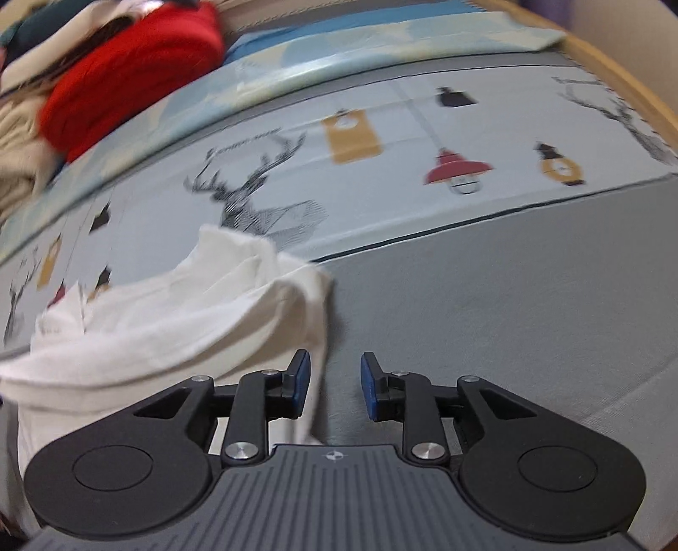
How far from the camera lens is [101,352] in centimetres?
23.2

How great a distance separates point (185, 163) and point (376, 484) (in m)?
0.53

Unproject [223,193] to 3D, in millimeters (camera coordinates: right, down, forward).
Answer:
(-147, -118, 379)

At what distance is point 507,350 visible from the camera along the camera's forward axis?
8.51 inches

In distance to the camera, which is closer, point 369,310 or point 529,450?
point 529,450

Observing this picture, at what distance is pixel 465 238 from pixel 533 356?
0.400ft

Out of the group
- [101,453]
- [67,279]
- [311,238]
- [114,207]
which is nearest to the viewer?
[101,453]

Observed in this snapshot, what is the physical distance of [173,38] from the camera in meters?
0.50

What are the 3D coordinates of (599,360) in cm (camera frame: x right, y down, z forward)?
(21.3, 6.1, 18.9)

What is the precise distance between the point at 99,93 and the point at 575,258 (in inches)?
39.50

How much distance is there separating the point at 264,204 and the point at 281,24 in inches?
33.83

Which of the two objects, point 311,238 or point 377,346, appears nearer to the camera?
point 377,346

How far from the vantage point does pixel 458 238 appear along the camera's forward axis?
0.897 feet

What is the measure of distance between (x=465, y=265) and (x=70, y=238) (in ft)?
2.20

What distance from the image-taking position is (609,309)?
0.20 m

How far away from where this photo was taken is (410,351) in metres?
0.23

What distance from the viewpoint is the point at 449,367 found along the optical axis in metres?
0.22

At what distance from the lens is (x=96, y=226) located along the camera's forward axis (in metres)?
0.44

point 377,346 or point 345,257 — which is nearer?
point 377,346

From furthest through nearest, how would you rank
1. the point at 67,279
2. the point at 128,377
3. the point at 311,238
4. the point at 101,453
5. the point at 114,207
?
1. the point at 114,207
2. the point at 67,279
3. the point at 311,238
4. the point at 128,377
5. the point at 101,453

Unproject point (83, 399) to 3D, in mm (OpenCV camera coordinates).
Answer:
(-257, 115, 228)

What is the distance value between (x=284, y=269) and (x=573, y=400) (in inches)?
10.35

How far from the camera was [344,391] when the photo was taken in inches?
9.05
